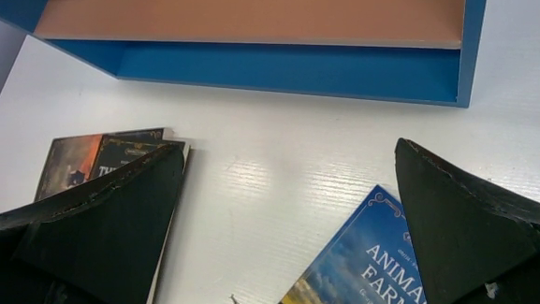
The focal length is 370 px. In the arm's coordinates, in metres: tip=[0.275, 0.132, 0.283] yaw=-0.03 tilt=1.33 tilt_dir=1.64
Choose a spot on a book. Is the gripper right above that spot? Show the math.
Book: pixel (364, 280)
Spot straight below the gripper: (387, 222)
Offset right in the picture ≈ -0.025 m
Offset up in the picture ≈ -0.051 m
Picture right, in the arm's axes = (cos(yaw), sin(yaw)) = (cos(-0.03), sin(-0.03)) = (1.000, -0.030)
Picture up, in the arm's axes = (-sin(yaw), cos(yaw)) = (0.030, 1.000)
Move = offset right · picture right + offset up · picture up = -0.025 · (1.000, -0.030) + (-0.051) · (0.030, 1.000) = (-0.027, -0.050) m
Goal = tip + move = (0.275, 0.132) + (-0.027, -0.050) = (0.248, 0.082) m
Distance to move = √((-0.027)² + (-0.050)²) = 0.057 m
Lined up (within 0.02 m)? 0.057 ≥ 0.02, so no
